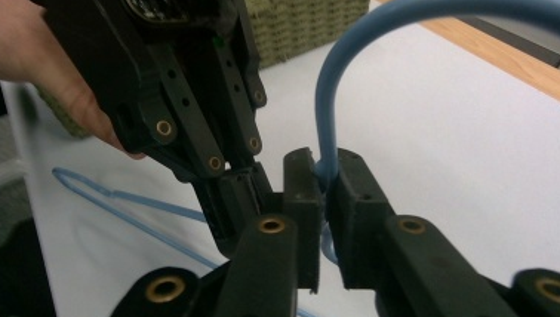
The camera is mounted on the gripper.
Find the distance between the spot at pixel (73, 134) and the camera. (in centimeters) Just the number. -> 31.1
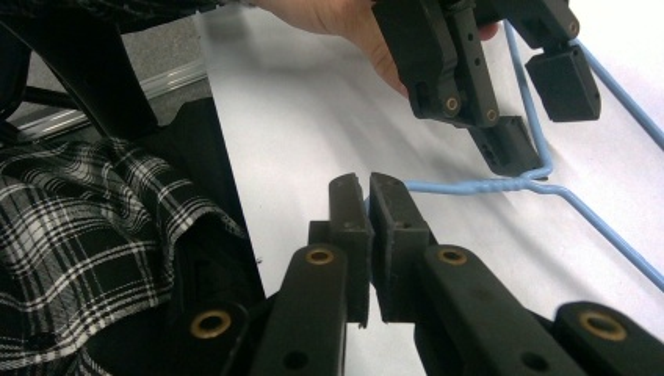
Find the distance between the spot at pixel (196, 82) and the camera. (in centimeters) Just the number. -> 119.4
